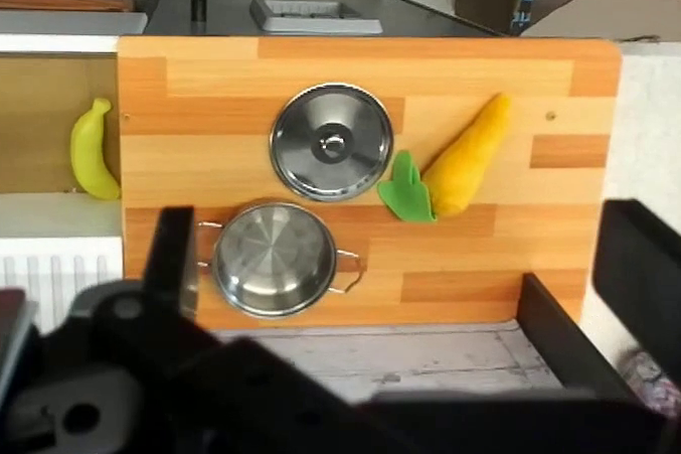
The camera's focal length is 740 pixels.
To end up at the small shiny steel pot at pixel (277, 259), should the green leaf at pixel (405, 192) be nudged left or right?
left
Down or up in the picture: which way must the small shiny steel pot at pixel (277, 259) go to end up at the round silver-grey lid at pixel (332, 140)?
up
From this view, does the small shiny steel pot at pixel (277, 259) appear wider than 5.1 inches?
no
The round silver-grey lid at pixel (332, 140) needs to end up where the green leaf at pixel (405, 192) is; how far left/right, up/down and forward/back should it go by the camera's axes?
2.3 inches right, then 1.6 inches down, then 0.3 inches forward
